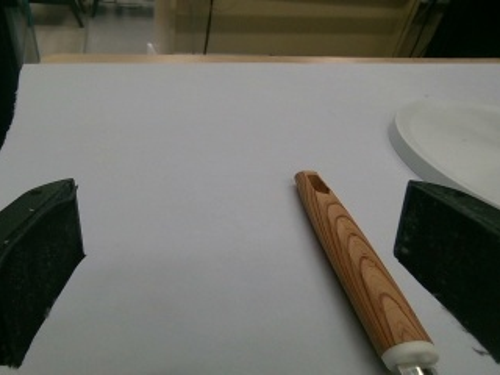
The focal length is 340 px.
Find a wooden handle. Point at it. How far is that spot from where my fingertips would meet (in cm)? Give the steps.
Where the fingertips would meet: at (232, 210), depth ≈ 11.4 cm
Wooden handle: at (389, 322), depth ≈ 13.0 cm
Forward = object depth - fingertip depth = 13.0 - 11.4 = 1.6 cm
Right of the fingertips ≈ 6.2 cm
Down from the fingertips ≈ 4.5 cm
Total distance = sqrt(forward^2 + right^2 + down^2) = sqrt(1.6^2 + 6.2^2 + 4.5^2) = 7.8 cm
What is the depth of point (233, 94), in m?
0.337
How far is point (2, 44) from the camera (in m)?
1.144
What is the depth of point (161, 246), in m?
0.177
